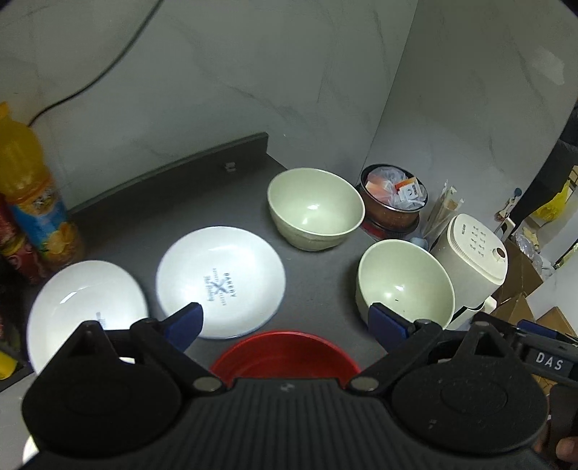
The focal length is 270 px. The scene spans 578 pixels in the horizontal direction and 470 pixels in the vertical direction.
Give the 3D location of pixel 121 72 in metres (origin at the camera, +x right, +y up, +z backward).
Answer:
(-0.216, 0.221, -0.259)

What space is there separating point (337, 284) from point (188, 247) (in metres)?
0.217

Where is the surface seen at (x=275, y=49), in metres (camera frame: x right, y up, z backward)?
(-0.018, 0.341, -0.400)

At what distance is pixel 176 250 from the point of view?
33.5 centimetres

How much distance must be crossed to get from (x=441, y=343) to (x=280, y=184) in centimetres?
35.3

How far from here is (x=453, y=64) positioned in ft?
1.883

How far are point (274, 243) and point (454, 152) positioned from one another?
70.7cm

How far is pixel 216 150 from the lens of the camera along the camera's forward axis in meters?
0.471

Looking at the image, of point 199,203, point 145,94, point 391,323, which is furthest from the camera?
point 199,203

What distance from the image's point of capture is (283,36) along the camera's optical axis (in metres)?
0.386

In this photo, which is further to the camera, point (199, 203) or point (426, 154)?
point (426, 154)

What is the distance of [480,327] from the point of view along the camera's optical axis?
0.260ft

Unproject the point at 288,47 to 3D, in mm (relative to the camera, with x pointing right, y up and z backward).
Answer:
(6, 358, -413)

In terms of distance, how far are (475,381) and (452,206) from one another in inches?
32.00

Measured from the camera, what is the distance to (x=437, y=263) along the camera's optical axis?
0.355m

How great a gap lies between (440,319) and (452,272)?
0.255m

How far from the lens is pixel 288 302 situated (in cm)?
35.6

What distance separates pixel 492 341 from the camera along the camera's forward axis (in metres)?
0.072

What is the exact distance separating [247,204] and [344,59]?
424 millimetres

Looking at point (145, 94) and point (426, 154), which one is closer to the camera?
point (145, 94)

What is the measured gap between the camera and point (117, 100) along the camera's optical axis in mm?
285

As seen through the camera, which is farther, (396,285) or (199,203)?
(199,203)

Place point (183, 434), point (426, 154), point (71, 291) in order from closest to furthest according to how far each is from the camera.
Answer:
point (183, 434) → point (71, 291) → point (426, 154)
